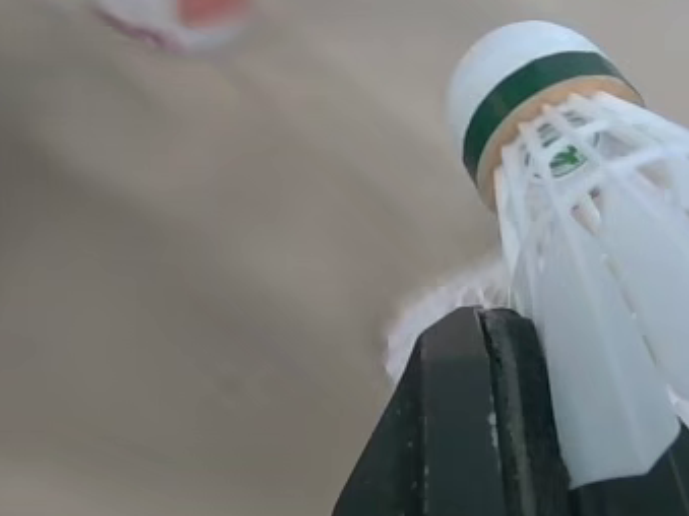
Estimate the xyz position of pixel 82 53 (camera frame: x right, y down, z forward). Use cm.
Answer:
(-10.4, -8.2, 33.1)

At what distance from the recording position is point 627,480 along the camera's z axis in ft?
0.198

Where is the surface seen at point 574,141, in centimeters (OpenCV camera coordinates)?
(2.8, -1.4, 9.6)

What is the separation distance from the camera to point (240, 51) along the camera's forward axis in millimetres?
346

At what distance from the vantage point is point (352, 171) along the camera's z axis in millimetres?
309

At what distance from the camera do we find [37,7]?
34.5 cm

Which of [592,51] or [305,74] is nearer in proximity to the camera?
[592,51]

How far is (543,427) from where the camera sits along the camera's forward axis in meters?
0.065

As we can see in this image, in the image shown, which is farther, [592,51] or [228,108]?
[228,108]

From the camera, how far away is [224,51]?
34.5 centimetres

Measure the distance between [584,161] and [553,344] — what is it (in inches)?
1.21

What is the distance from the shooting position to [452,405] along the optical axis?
0.067 m

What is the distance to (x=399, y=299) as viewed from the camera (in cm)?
27.1
